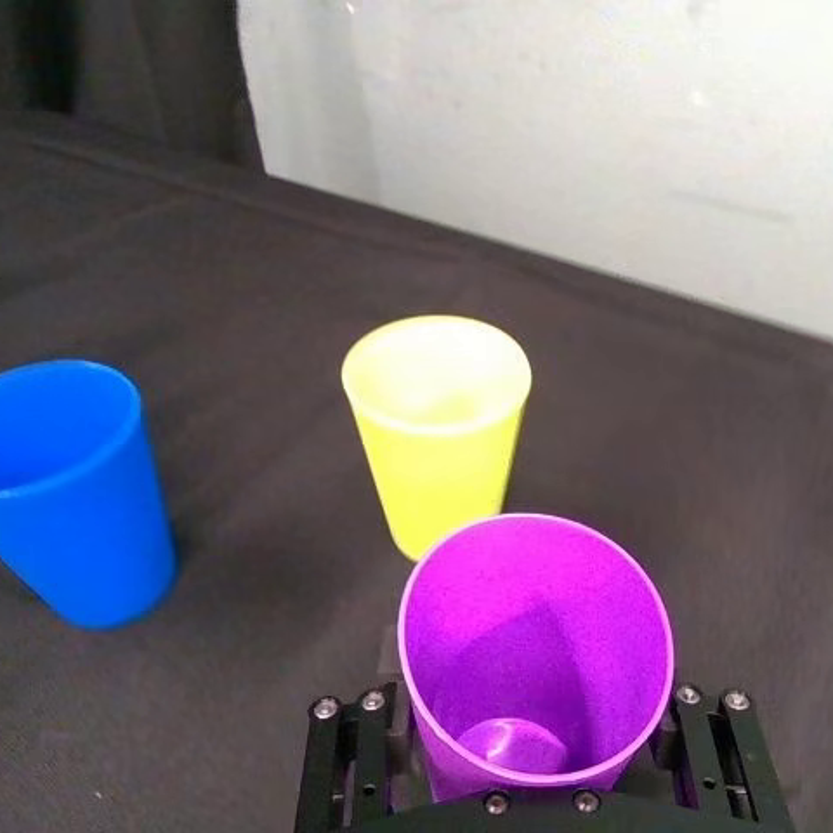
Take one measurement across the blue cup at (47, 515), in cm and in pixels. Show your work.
Real size ≈ 9.2 cm
Edges: (13, 370), (73, 623)
Apparent size = sqrt((73 - 13)^2 + (623 - 370)^2) = 260 px
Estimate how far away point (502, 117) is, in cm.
72.1
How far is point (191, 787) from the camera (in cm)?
20.9
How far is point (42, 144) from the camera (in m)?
0.620
